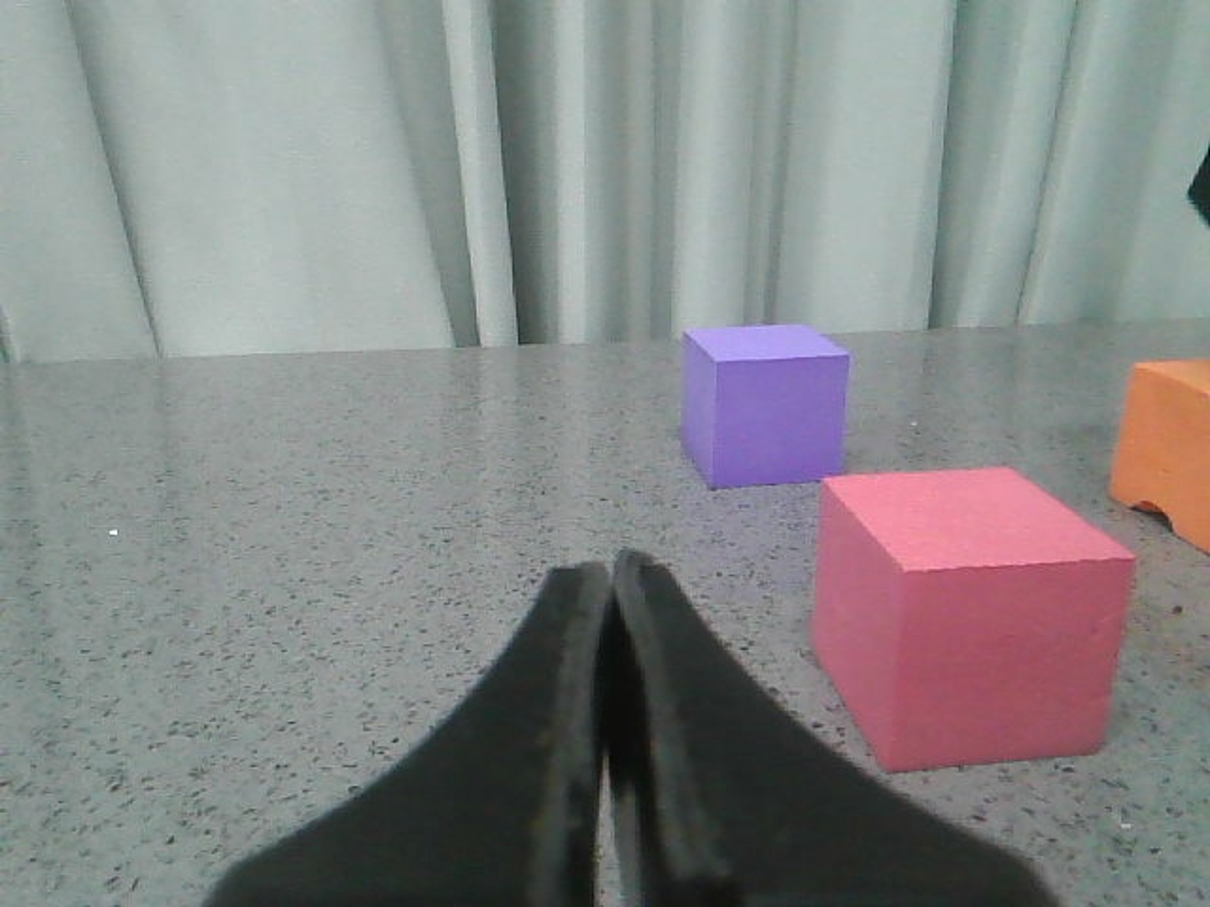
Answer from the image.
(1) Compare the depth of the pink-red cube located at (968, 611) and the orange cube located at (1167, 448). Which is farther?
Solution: The orange cube
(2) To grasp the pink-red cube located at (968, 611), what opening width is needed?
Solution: 3.4 inches
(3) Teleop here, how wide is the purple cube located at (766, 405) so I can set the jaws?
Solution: 3.0 inches
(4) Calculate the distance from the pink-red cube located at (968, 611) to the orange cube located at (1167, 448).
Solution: 7.7 inches
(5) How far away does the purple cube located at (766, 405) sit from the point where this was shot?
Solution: 15.9 inches
